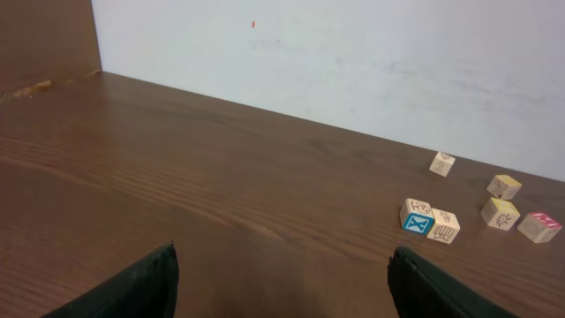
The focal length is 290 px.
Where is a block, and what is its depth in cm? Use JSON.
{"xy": [538, 226], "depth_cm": 38.9}
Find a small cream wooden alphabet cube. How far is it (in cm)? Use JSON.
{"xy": [503, 186], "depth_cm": 46.7}
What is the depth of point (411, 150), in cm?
57.7
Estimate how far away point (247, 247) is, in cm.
30.6
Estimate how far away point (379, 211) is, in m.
0.396
